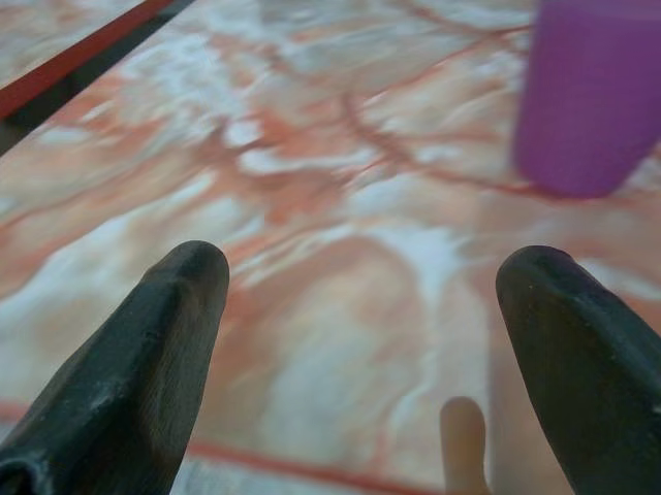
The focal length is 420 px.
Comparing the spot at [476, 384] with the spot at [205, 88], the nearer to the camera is the spot at [476, 384].
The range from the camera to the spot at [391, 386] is 13.7 centimeters.
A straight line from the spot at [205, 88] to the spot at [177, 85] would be 2.3 centimeters long.
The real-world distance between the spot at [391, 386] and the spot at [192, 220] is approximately 12.0 centimeters.
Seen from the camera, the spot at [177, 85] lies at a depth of 29.6 centimeters.
